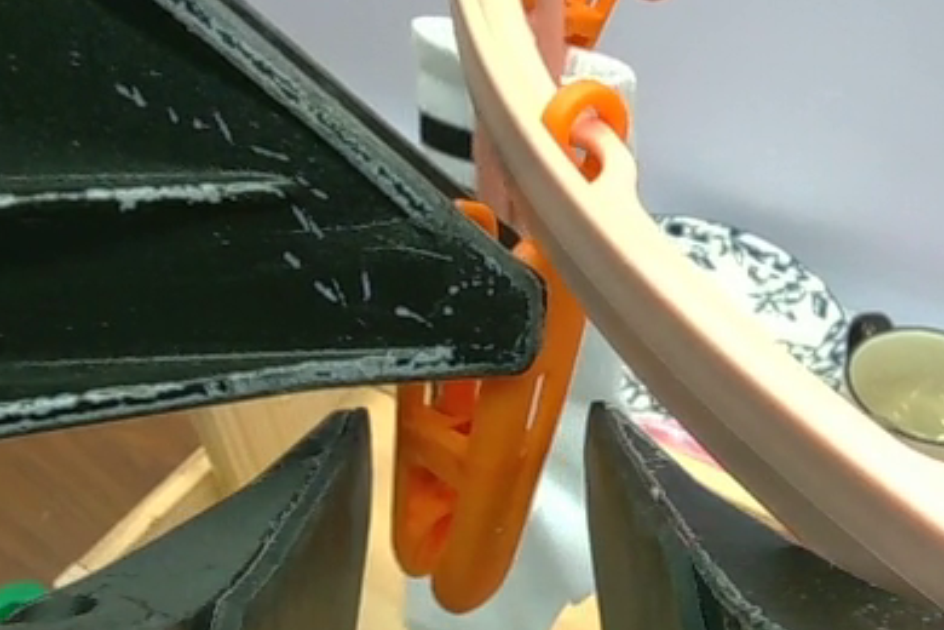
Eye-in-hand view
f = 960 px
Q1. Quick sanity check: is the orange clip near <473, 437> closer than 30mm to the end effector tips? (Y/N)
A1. Y

